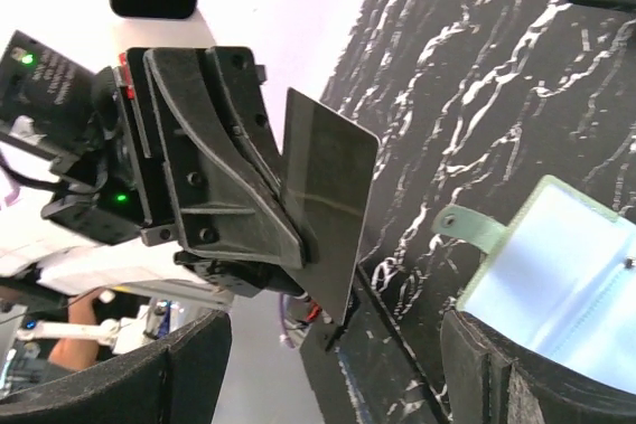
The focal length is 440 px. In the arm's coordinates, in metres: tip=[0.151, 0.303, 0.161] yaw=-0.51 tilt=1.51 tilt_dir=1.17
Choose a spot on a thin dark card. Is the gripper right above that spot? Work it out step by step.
Thin dark card: pixel (327, 203)
Spot straight below the gripper: (586, 384)
Offset right in the image ≈ 0.003 m
Offset up in the image ≈ 0.046 m
Image right, in the arm's axes = (cos(yaw), sin(yaw)) = (cos(-0.51), sin(-0.51)) = (0.873, -0.488)
Image up, in the arm's axes = (-sin(yaw), cos(yaw)) = (0.488, 0.873)
Move = offset right * image right + offset up * image up = 0.003 * (0.873, -0.488) + 0.046 * (0.488, 0.873) = (0.025, 0.039) m
New position = tip + move = (0.151, 0.303) + (0.025, 0.039) = (0.176, 0.342) m
Distance to move = sqrt(0.025^2 + 0.039^2) = 0.046 m
Lined up (within 0.02 m)? 0.046 >= 0.02, so no
